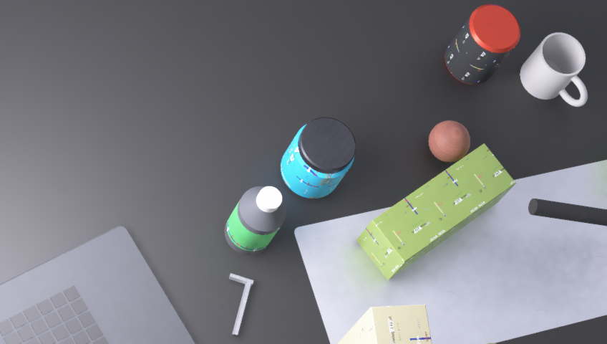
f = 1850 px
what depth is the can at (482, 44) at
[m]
Looks like 2.49m.
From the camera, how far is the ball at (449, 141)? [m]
I'd say 2.49m.
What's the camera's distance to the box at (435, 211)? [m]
2.42m, roughly.
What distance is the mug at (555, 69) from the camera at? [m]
2.63m, roughly.
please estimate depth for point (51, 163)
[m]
I'd estimate 2.38m.
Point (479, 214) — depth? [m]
It's 2.50m away.
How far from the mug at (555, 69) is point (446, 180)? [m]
roughly 0.30m
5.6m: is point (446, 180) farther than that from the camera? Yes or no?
no
